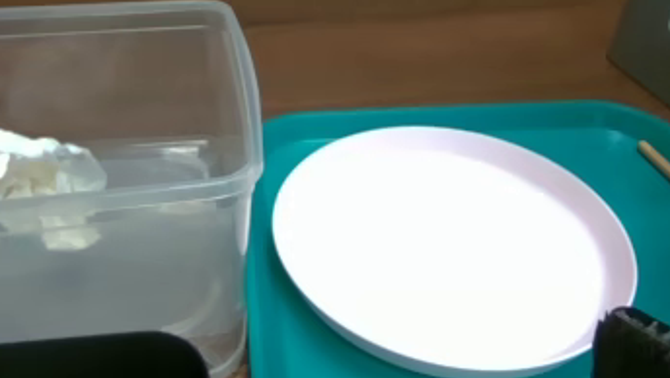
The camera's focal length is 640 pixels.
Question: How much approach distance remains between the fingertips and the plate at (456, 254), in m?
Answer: That'd be 0.199 m.

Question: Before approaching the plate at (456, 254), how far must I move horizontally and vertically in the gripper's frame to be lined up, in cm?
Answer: Aligning the claw with the plate at (456, 254) in the gripper's frame takes 8.6 cm right and 14.7 cm down.

